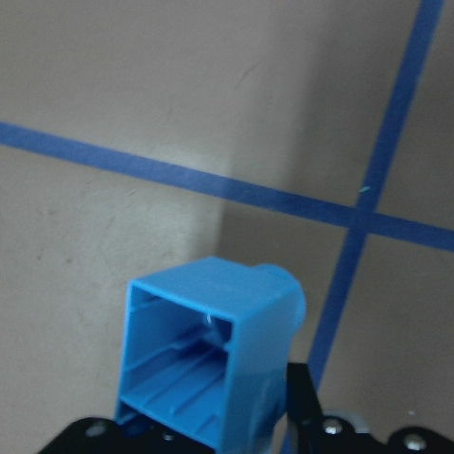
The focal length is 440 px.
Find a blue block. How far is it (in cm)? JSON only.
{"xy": [207, 340], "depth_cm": 15.5}
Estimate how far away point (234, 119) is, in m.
0.202
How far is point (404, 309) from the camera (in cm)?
21.5
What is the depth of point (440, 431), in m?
0.226
